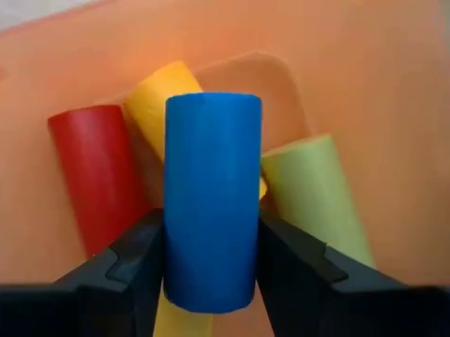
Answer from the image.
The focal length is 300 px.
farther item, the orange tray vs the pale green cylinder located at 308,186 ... The orange tray.
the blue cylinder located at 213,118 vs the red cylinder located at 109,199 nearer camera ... The blue cylinder.
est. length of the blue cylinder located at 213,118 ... 6 cm.
